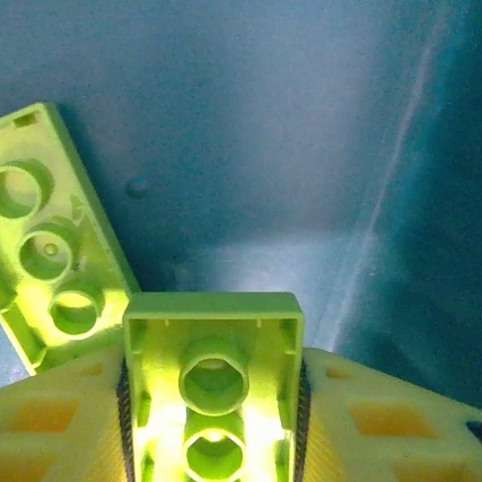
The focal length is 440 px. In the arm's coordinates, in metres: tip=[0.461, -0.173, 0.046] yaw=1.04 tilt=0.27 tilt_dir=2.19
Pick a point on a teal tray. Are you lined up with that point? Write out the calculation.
Teal tray: pixel (299, 110)
Spot straight below the gripper: (214, 371)
Gap right in the image ≈ 0.025 m
Gap up in the image ≈ 0.054 m
Image right, in the arm's axes = (cos(yaw), sin(yaw)) = (cos(1.04), sin(1.04)) = (0.506, 0.862)
Image up, in the arm's axes = (-sin(yaw), cos(yaw)) = (-0.862, 0.506)
Move = gap right × image right + gap up × image up = 0.025 × (0.506, 0.862) + 0.054 × (-0.862, 0.506) = (-0.034, 0.049) m
Target = tip + move = (0.461, -0.173) + (-0.034, 0.049) = (0.427, -0.124) m
Distance to move = √((-0.034)² + 0.049²) = 0.060 m
Lined up (within 0.02 m)? 0.060 ≥ 0.02, so no
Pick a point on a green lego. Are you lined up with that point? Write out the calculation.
Green lego: pixel (211, 330)
Spot straight below the gripper: (214, 371)
Gap right in the image ≈ -0.001 m
Gap up in the image ≈ 0.016 m
Image right, in the arm's axes = (cos(yaw), sin(yaw)) = (cos(1.04), sin(1.04)) = (0.506, 0.862)
Image up, in the arm's axes = (-sin(yaw), cos(yaw)) = (-0.862, 0.506)
Move = gap right × image right + gap up × image up = -0.001 × (0.506, 0.862) + 0.016 × (-0.862, 0.506) = (-0.014, 0.007) m
Target = tip + move = (0.461, -0.173) + (-0.014, 0.007) = (0.447, -0.166) m
Distance to move = √((-0.014)² + 0.007²) = 0.016 m
Lined up (within 0.02 m)? 0.016 < 0.02, so yes
